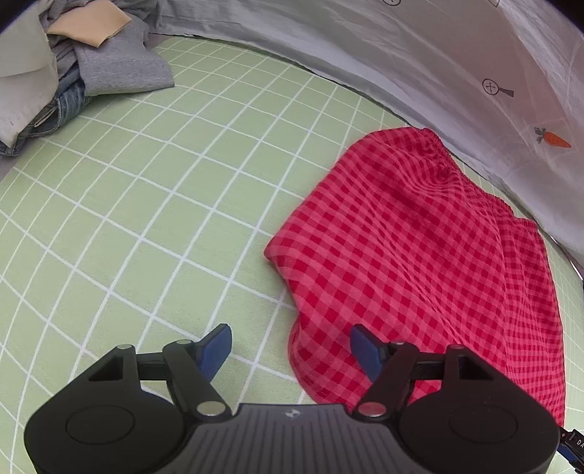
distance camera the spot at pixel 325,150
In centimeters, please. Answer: 26.5 cm.
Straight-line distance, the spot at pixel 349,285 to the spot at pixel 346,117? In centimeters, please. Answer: 23.0 cm.
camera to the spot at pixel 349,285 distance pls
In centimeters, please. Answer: 18.9 cm.
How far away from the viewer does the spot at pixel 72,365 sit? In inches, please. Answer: 5.2 in.
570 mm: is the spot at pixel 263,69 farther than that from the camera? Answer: No.
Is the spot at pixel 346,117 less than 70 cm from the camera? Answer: Yes.
